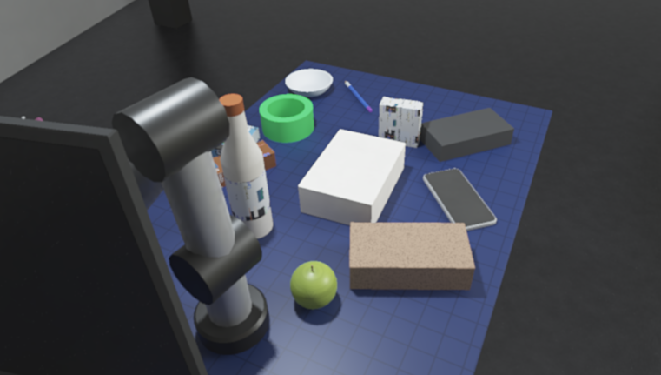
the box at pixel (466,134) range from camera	0.913 m.
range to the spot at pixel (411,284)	0.680 m.
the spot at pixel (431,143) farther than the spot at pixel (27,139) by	0.653 m.
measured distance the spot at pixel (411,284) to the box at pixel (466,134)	0.358 m.
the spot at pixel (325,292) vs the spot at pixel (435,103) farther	The spot at pixel (435,103).
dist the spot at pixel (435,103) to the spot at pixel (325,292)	0.589 m.
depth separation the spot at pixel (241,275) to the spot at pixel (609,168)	1.756 m.
